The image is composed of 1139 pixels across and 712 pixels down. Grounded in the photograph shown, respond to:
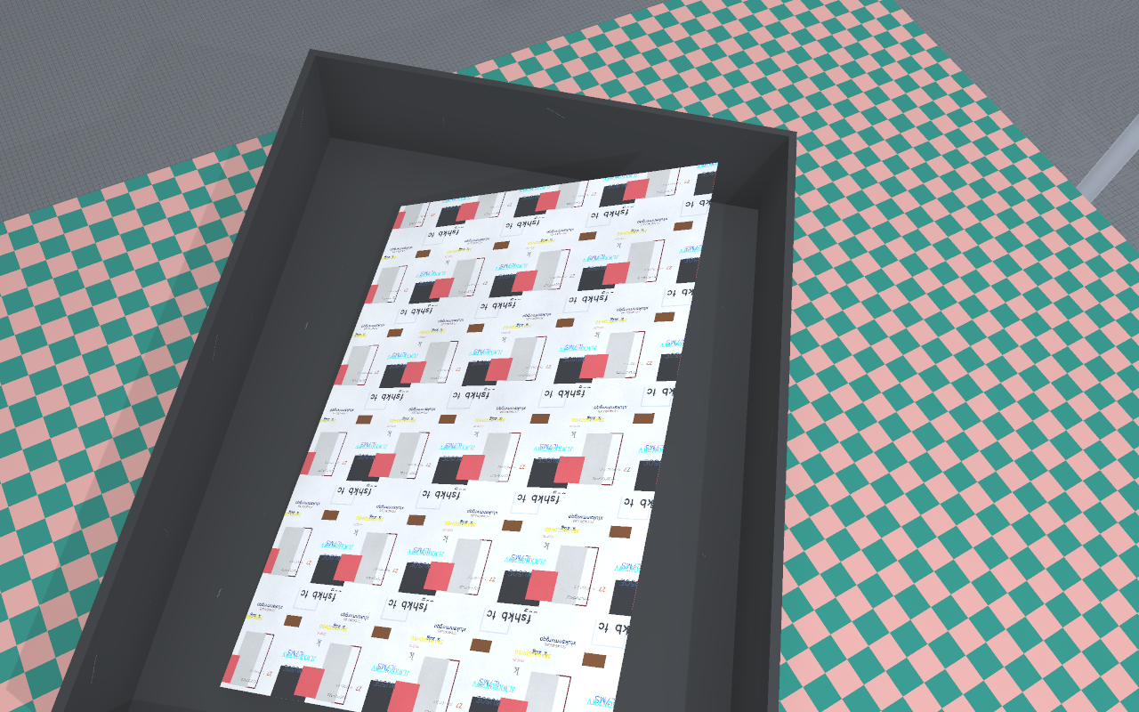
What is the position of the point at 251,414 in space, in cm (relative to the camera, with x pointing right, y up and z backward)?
(-17.9, -3.3, -54.4)

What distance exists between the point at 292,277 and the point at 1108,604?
507 millimetres

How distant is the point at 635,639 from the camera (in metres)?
0.502

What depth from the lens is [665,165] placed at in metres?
0.625

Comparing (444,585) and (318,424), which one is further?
(318,424)

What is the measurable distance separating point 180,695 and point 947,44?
174.6 centimetres

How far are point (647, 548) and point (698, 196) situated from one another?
19.1 centimetres

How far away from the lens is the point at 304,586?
1.581 ft

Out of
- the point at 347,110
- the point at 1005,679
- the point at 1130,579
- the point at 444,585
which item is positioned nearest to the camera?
the point at 444,585

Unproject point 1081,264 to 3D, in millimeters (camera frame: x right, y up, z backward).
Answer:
(346, 62, -654)

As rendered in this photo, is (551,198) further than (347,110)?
No

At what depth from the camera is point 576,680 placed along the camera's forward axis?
393 mm

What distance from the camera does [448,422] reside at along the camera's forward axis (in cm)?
49.7

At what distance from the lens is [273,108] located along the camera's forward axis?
61.66 inches

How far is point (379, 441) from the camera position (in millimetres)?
511

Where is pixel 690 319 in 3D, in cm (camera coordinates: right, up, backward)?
(7.5, 2.3, -60.2)

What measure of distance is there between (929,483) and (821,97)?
0.992 ft

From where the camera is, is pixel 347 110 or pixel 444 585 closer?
pixel 444 585

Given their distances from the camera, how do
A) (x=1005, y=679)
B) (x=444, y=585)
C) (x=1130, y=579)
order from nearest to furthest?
(x=444, y=585), (x=1005, y=679), (x=1130, y=579)

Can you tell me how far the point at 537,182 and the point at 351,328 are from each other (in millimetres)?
162

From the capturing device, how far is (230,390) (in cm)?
53.2

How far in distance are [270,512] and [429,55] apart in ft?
4.217

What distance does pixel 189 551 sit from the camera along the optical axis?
1.653 feet
